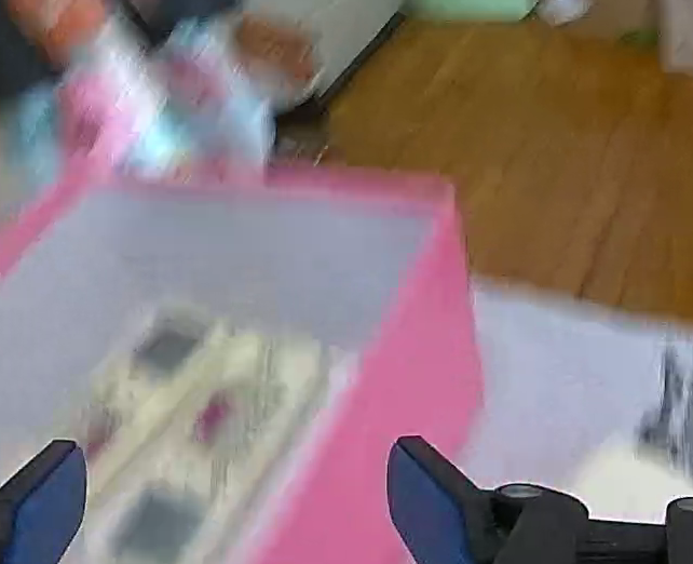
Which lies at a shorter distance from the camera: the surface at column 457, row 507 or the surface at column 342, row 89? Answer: surface at column 457, row 507
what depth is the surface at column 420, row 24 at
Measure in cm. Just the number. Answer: 237.3
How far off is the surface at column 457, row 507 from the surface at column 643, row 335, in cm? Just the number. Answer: 29.4
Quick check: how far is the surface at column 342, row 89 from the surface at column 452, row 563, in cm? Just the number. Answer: 215.2
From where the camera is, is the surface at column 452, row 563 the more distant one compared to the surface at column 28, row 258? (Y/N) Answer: N
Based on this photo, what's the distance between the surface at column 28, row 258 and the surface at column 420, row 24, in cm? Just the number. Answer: 217.6
